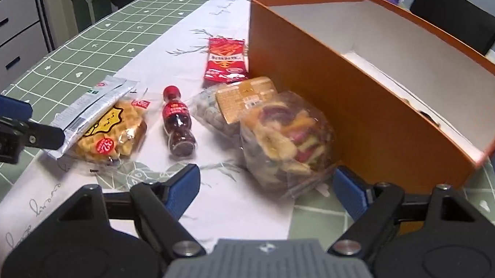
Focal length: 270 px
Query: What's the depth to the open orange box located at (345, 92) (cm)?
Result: Approximately 21.3 cm.
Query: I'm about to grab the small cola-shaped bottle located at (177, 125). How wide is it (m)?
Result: Looks like 0.030 m.
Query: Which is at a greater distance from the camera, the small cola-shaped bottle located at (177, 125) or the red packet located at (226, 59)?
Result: The red packet is further away.
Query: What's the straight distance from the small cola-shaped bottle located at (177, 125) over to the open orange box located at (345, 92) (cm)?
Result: Somewhere around 16.4 cm.
